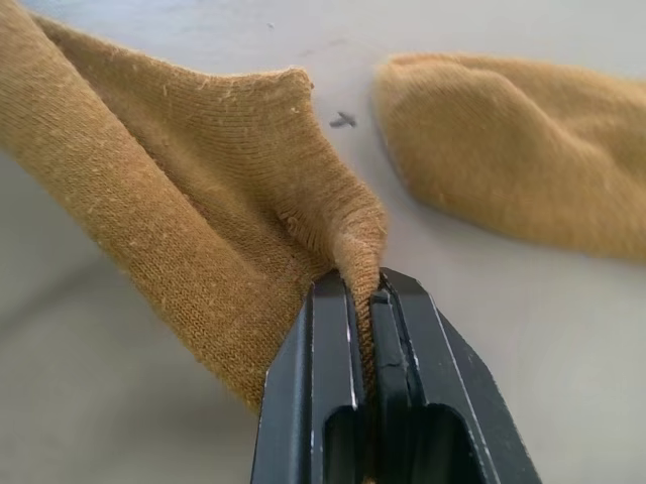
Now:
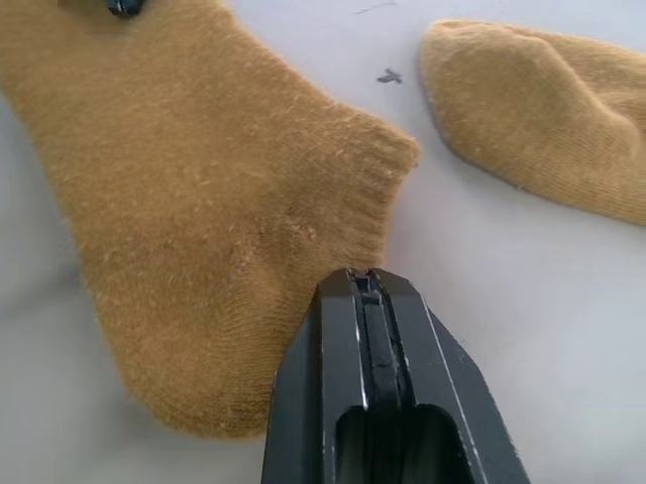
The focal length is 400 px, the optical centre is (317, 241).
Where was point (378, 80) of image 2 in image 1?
[330, 124]
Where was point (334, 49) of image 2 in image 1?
hidden
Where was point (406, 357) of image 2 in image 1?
on the gripper
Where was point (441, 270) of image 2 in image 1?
hidden
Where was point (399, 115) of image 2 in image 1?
[356, 163]
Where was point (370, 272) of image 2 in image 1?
on the gripper
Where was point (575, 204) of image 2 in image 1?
[552, 243]
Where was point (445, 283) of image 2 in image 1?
hidden
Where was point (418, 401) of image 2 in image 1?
on the gripper
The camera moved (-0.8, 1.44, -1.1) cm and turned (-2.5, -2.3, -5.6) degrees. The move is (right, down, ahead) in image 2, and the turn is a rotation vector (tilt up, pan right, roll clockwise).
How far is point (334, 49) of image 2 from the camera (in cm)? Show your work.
Match in image 1: hidden, so can't triangulate
Depth ≈ 14.8 cm
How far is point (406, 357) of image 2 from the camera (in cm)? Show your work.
Match in image 1: it moves with the camera, so can't triangulate
Depth ≈ 6.3 cm
